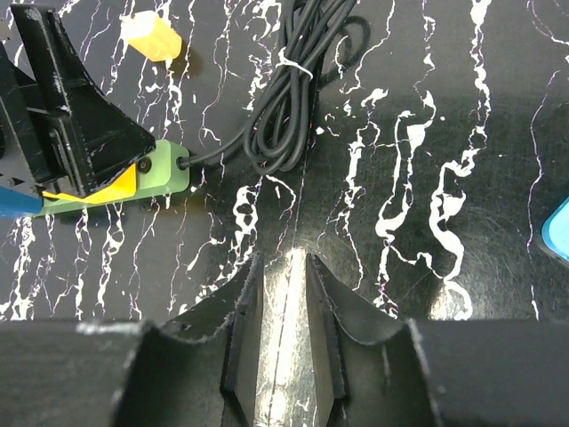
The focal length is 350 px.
A gripper heading camera-left to come level with the yellow socket cube @ (145, 30) halts here. Which error is this, overshot or stopped short?

Stopped short.

Would the green power strip appear on the right or left if this photo were shown mirrored?

Right.

Hit the green power strip sideways toward the farthest side edge of the frame. Which way is that, left or right?

Right.

If you faced the camera, which of your ears, right or left, would be nearer to the yellow socket cube @ (145, 30)?

Right.

